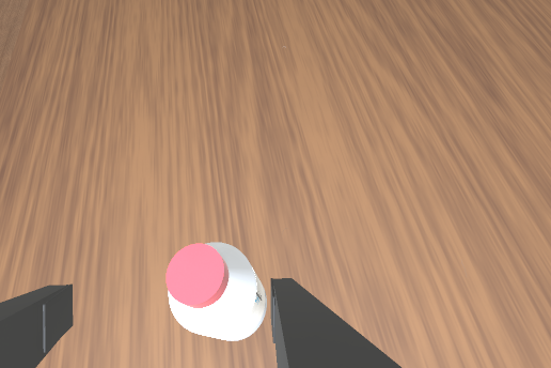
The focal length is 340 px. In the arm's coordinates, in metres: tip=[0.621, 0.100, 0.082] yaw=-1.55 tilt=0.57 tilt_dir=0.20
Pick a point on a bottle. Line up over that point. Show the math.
Bottle: at (216, 291)
Where the gripper would land: (209, 317)
Error right in the image ≈ 0.008 m
Error up in the image ≈ 0.009 m
Image right, in the arm's axes = (cos(yaw), sin(yaw)) = (cos(-1.55), sin(-1.55)) = (0.021, -1.000)
Image up, in the arm's axes = (-sin(yaw), cos(yaw)) = (1.000, 0.021)
Move = error right · image right + error up · image up = 0.008 · (0.021, -1.000) + 0.009 · (1.000, 0.021) = (0.009, -0.008) m
Target = tip + move = (0.621, 0.100) + (0.009, -0.008) = (0.630, 0.092) m
Distance to move = √(0.009² + (-0.008)²) = 0.012 m
Lined up to begin with (within 0.02 m)? 0.012 < 0.02, so yes
